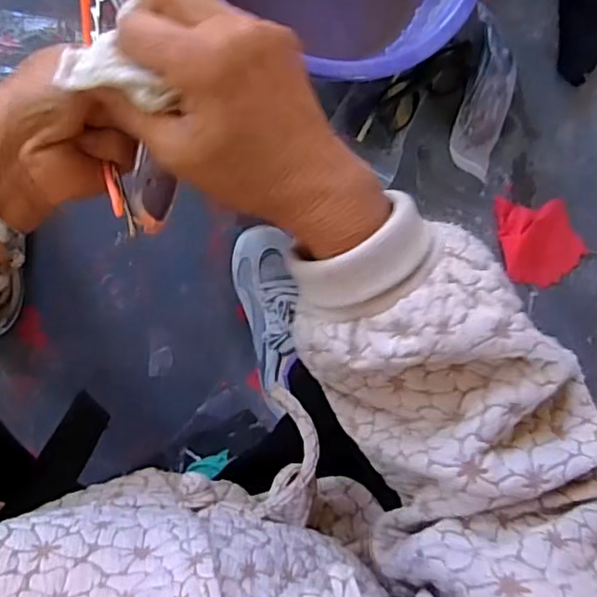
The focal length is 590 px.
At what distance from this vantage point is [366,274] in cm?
25.8

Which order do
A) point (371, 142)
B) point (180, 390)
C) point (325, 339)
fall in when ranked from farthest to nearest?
point (180, 390), point (371, 142), point (325, 339)

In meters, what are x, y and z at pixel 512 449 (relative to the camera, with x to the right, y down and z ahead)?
(0.089, 0.061, 0.274)

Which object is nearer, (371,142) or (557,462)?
(557,462)

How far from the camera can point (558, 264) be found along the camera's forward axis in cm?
66.5

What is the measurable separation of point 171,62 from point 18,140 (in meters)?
0.084

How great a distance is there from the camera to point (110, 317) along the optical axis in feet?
2.354

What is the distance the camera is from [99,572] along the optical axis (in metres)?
0.234

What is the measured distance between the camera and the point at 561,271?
668 mm

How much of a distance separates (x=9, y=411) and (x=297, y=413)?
46.9cm

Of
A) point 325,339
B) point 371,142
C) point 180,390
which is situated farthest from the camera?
point 180,390

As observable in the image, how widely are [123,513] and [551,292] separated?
21.26 inches

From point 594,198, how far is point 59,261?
0.622 meters

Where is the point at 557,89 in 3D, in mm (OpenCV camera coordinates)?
(288, -243, 671)

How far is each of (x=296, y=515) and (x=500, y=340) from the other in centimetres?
17.7

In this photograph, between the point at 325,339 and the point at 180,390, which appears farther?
the point at 180,390

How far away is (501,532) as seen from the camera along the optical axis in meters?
0.279

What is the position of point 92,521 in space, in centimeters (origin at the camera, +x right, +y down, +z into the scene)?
(-9.1, 9.3, 25.8)

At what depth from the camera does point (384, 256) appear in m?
0.255

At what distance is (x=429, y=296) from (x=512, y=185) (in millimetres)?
464

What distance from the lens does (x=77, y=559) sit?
23.7 centimetres

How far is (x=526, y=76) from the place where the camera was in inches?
26.67

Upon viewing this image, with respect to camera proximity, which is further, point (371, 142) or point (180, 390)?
point (180, 390)
